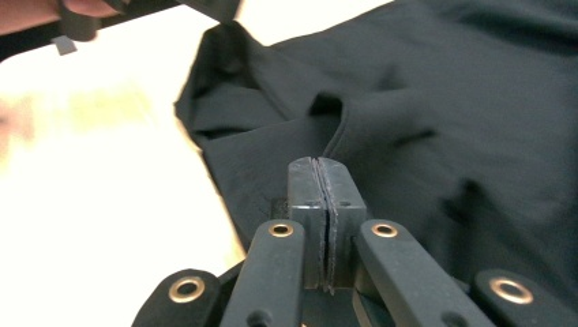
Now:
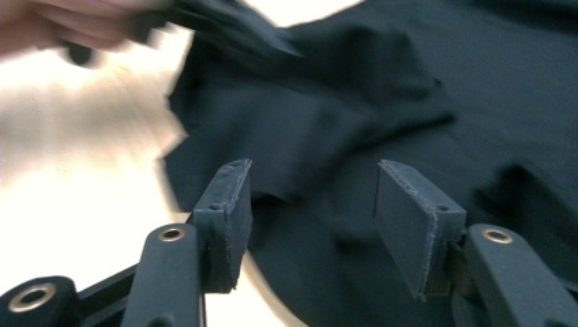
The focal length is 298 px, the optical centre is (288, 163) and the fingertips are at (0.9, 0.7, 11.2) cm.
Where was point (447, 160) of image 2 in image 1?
[424, 170]
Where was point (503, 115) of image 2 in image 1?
[479, 129]
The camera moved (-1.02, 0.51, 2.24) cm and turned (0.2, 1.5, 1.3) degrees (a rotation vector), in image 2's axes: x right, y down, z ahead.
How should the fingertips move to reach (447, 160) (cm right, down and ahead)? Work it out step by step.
Same point in image 1: (424, 170)
Lens distortion: small
Without the rotation = (424, 170) rotated by (-0.2, -1.5, -1.3) degrees = (415, 168)
Shift in x = 415 - 447 = -32 px
Pixels from centre = 415 - 288 = 127 px
Depth = (focal length · move right - pixels from centre · move ahead) / shift = (298 · (-1.02) - 127 · 2.24) / (-32) = (-303.96 - 284.48) / (-32) = -588.44 / (-32) = 18.4 cm
Right of the camera = (x - centre x) · depth / focal length = (447 - 288) · 18.4 / 298 = 9.8 cm
Down from the camera = (y - centre y) · depth / focal length = (160 - 163) · 18.4 / 298 = -0.2 cm
Offset = (right, down, depth) - fingertips = (9.8, -0.2, 18.4) - (0.9, 0.7, 11.2) = (8.9, -0.9, 7.2) cm
If I closed now, would that point be between the fingertips? no
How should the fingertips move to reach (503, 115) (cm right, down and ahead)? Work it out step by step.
Same point in image 1: (479, 129)
Lens distortion: small
Without the rotation = (479, 129) rotated by (-0.2, -1.5, -1.3) degrees = (467, 126)
Shift in x = 467 - 503 = -36 px
Pixels from centre = 467 - 288 = 179 px
Depth = (focal length · move right - pixels from centre · move ahead) / shift = (298 · (-1.02) - 179 · 2.24) / (-36) = (-303.96 - 400.96) / (-36) = -704.92 / (-36) = 19.6 cm
Right of the camera ≈ 14.3 cm
Down from the camera ≈ -3.2 cm
Offset = (right, down, depth) - fingertips = (14.3, -3.2, 19.6) - (0.9, 0.7, 11.2) = (13.4, -3.9, 8.4) cm
If I closed now, would that point be between the fingertips? no
